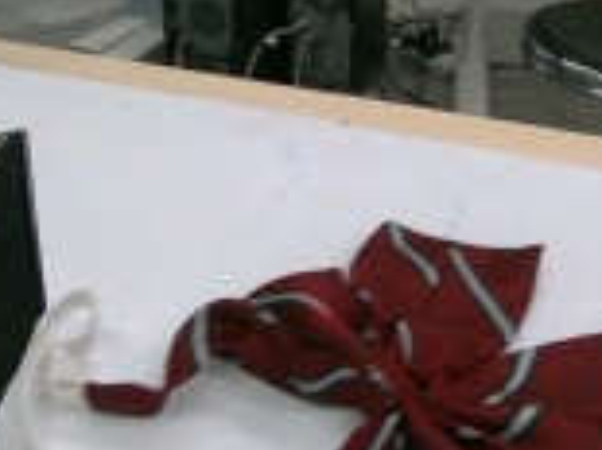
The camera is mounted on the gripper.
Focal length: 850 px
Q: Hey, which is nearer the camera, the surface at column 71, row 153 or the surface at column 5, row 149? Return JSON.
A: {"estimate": "surface at column 5, row 149"}
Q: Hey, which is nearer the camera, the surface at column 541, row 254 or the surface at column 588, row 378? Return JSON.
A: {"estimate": "surface at column 588, row 378"}
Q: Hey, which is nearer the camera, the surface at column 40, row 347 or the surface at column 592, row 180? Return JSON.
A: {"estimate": "surface at column 40, row 347"}
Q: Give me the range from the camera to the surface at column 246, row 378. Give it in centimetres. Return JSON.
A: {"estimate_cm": 26.6}
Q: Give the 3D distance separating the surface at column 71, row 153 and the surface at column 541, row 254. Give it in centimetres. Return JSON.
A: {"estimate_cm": 21.5}
